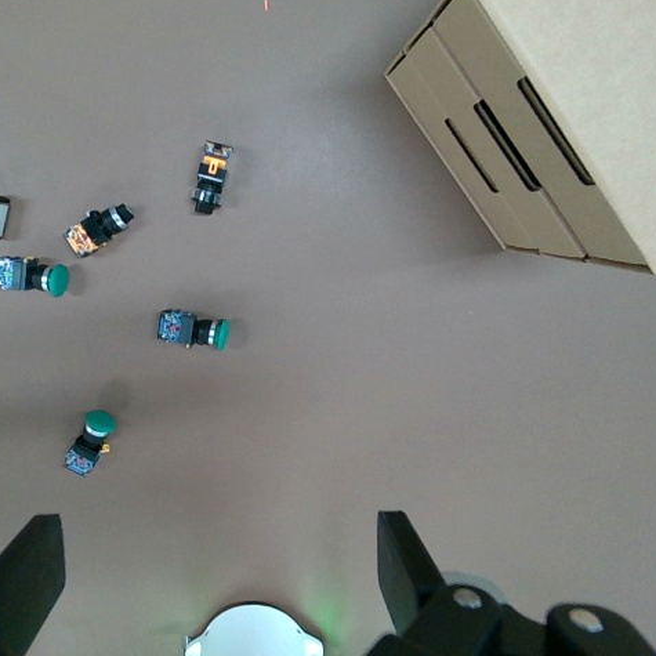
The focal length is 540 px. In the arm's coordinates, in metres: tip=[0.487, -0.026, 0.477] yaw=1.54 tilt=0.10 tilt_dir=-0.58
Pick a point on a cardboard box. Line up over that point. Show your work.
Cardboard box: at (551, 100)
Where the gripper would land: (262, 297)
Gap right in the picture ~ 0.199 m
Gap up in the picture ~ 0.166 m
Picture right, in the arm's axes = (cos(yaw), sin(yaw)) = (cos(1.54), sin(1.54)) = (0.031, 1.000)
Picture up, in the arm's axes = (-sin(yaw), cos(yaw)) = (-1.000, 0.031)
Move = gap right * picture right + gap up * picture up = 0.199 * (0.031, 1.000) + 0.166 * (-1.000, 0.031) = (-0.160, 0.204) m
New position = tip + move = (0.487, -0.026) + (-0.160, 0.204) = (0.327, 0.178) m
Distance to move = sqrt((-0.160)**2 + 0.204**2) = 0.259 m
Lined up before moving (within 0.02 m)? 0.259 >= 0.02, so no
